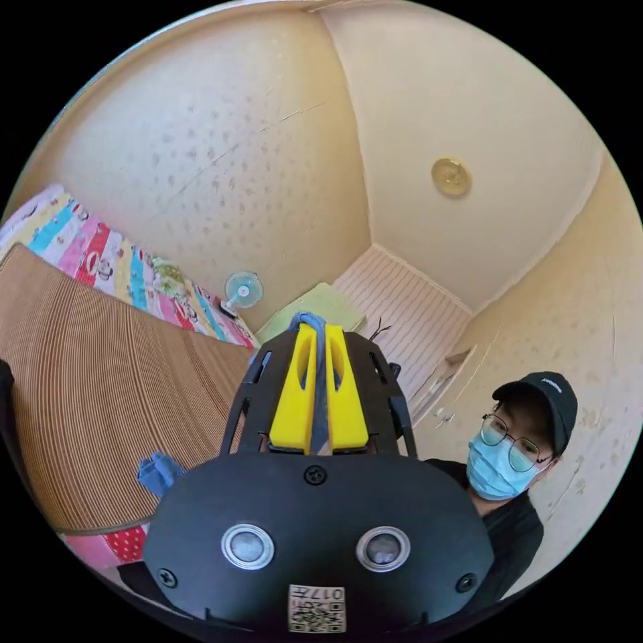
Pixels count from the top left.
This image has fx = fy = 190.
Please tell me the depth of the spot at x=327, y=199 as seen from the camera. 2.17 m
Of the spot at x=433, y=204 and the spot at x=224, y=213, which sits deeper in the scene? the spot at x=433, y=204
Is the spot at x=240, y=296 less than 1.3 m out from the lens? no
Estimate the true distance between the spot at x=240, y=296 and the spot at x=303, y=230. 1.20 m
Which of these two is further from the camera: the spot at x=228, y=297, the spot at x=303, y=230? the spot at x=303, y=230
